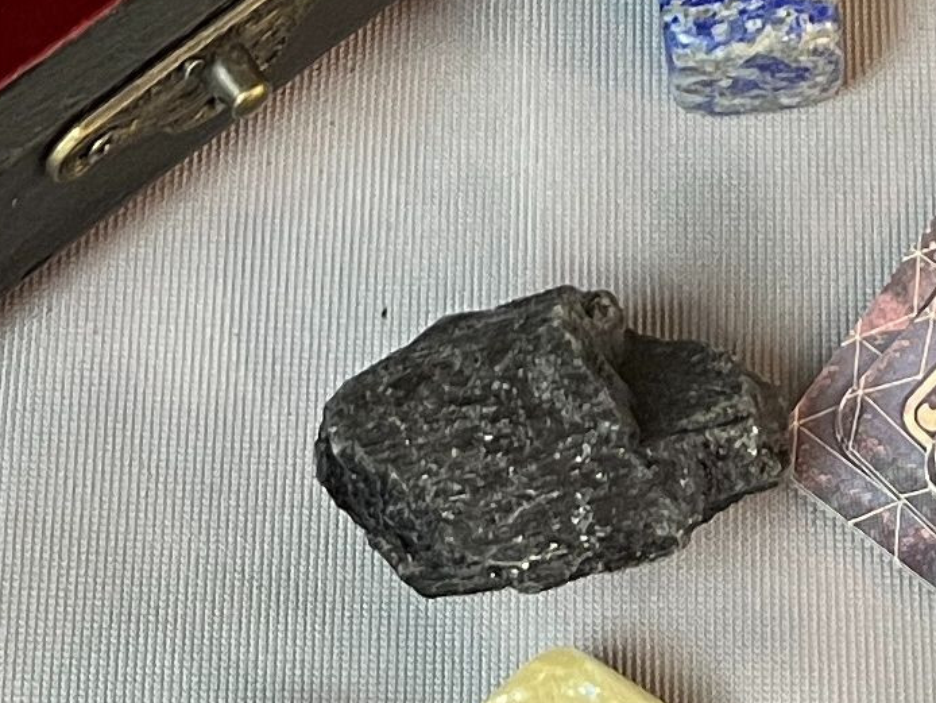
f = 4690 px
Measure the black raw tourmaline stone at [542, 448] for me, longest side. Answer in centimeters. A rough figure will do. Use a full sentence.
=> The longest side of the black raw tourmaline stone at [542, 448] is approximately 4 centimeters.
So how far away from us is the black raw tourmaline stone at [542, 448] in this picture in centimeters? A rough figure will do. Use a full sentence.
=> The black raw tourmaline stone at [542, 448] lies at roughly 42 centimeters from the camera.
